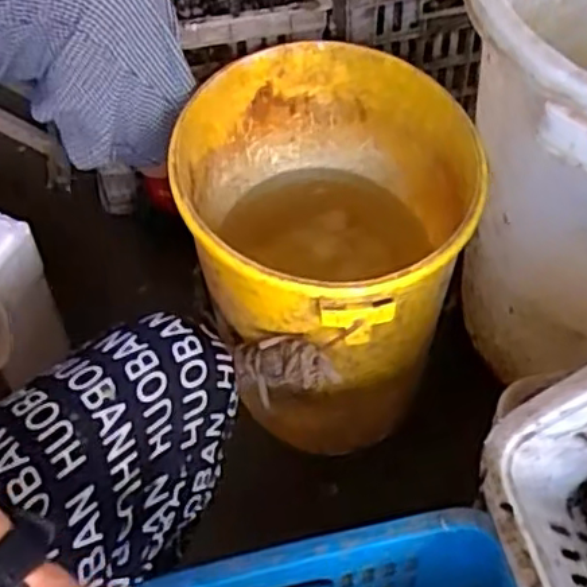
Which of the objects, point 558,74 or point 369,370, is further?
point 369,370

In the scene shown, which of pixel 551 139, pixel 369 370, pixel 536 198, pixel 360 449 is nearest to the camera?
pixel 551 139

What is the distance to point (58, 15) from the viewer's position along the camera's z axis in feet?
2.457

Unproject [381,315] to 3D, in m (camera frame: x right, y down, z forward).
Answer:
(0.074, 0.018, 0.658)

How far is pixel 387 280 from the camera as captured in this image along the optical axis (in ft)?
2.142

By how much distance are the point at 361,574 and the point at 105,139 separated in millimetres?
546

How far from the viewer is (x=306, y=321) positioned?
0.701m

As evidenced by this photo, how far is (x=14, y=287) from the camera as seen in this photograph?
2.763 feet

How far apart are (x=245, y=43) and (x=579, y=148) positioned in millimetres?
565

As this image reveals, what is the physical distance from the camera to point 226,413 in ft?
1.917

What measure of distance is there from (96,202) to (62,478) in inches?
29.05

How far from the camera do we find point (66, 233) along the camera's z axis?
1164mm

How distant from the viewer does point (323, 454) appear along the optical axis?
36.11 inches

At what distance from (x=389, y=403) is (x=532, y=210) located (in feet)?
0.869

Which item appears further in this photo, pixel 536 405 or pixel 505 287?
pixel 505 287

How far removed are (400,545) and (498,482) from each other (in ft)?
0.327

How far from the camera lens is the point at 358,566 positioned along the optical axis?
57.7 cm

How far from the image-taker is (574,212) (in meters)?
0.665

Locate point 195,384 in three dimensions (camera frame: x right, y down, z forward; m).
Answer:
(-0.068, 0.063, 0.557)

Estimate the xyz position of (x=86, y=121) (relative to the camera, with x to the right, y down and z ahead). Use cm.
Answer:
(-22.8, -19.0, 86.1)

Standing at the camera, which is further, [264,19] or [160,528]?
[264,19]

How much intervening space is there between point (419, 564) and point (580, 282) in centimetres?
30.3

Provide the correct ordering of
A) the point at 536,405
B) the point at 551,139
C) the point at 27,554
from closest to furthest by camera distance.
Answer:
the point at 27,554 → the point at 536,405 → the point at 551,139
